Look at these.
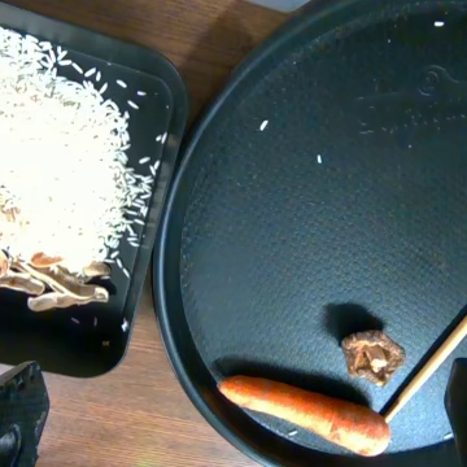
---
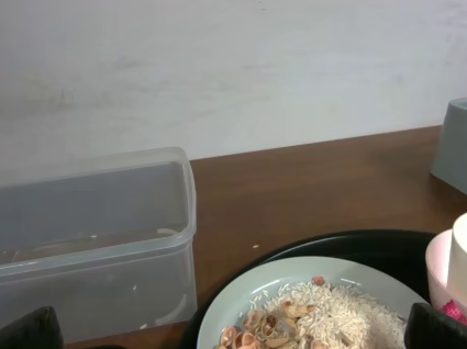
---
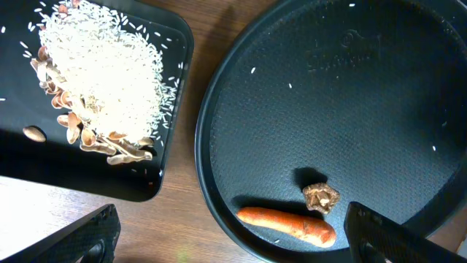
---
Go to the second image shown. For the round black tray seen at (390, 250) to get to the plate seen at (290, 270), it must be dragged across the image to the left.
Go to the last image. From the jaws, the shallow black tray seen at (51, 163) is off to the left as seen in the photo.
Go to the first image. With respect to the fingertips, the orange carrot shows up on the right side of the frame.
